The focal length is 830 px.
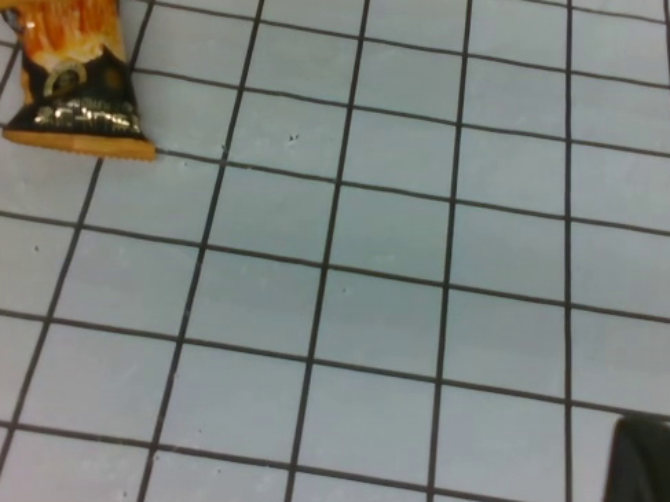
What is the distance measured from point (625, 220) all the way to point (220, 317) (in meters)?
0.17

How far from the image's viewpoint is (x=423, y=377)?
310 millimetres

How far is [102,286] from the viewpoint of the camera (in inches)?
12.41

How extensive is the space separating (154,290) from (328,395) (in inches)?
3.02

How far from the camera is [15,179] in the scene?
1.094 ft

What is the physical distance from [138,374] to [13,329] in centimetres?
4.9

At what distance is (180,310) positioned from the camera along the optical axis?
0.31 meters

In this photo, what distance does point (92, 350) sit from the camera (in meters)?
0.30

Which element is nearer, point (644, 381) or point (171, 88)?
point (644, 381)

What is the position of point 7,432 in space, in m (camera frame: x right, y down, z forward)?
(-0.112, 0.062, 0.287)

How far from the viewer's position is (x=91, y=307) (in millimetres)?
311

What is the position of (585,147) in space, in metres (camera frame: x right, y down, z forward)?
(0.110, -0.045, 0.367)

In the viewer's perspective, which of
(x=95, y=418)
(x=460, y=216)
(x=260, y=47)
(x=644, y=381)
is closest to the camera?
(x=95, y=418)

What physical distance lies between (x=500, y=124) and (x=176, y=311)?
0.16m

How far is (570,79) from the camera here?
0.39 meters

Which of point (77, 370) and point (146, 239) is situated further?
point (146, 239)

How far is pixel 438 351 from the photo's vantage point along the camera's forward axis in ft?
1.03

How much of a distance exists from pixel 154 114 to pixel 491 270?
0.15 metres

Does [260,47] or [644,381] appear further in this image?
[260,47]

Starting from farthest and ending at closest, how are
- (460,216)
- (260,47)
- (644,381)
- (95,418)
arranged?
(260,47), (460,216), (644,381), (95,418)

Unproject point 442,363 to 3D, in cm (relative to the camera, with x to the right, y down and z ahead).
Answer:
(4.0, 4.2, 31.3)

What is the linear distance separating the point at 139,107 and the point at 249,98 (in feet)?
0.15

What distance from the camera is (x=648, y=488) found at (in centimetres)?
9.5
